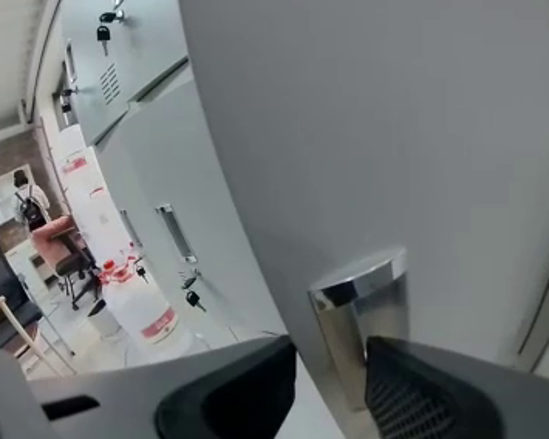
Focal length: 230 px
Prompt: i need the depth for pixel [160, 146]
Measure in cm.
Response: The distance between the lens and pixel [160, 146] is 33.6 centimeters.

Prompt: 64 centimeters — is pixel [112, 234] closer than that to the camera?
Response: Nope.

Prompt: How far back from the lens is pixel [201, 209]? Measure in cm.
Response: Looking through the camera, pixel [201, 209] is about 35.3 centimeters away.

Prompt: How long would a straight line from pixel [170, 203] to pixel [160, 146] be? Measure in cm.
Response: The actual distance between pixel [170, 203] and pixel [160, 146] is close to 9.2 centimeters.

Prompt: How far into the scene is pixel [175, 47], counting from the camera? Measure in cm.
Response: The distance between the lens and pixel [175, 47] is 26.6 centimeters.

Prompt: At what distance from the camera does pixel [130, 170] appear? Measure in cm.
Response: In camera coordinates, pixel [130, 170] has a depth of 47.1 centimeters.

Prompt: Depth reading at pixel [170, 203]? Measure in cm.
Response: Seen from the camera, pixel [170, 203] lies at a depth of 37.9 centimeters.

